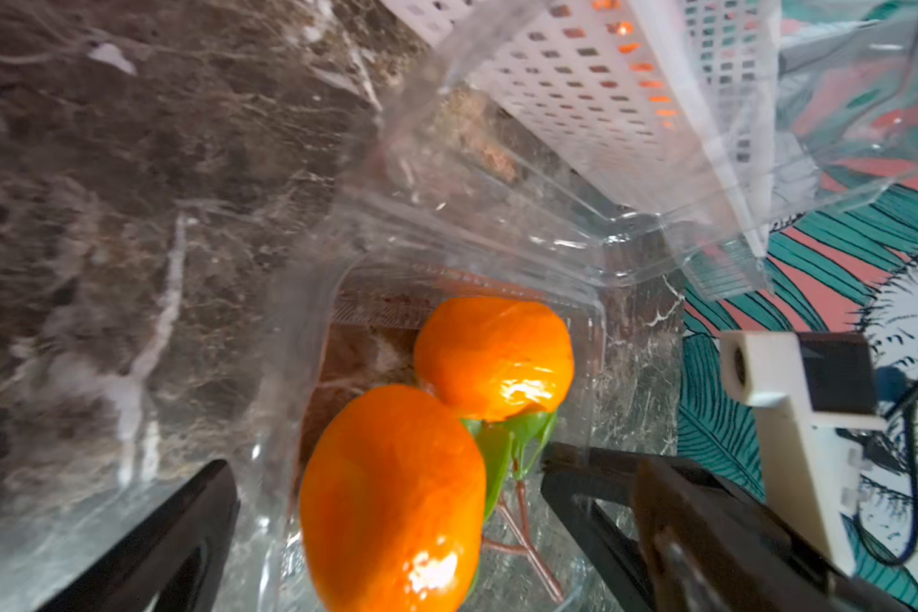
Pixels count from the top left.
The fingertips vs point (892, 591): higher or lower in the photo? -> higher
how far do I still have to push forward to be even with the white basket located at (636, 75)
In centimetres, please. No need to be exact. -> 8 centimetres
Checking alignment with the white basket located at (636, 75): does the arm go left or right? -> right
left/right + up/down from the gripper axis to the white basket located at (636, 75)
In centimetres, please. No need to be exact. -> right by 7 centimetres, then up by 7 centimetres
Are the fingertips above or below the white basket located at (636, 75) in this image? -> below
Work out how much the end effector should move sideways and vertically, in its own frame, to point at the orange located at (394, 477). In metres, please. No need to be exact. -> left by 0.01 metres, then down by 0.02 metres
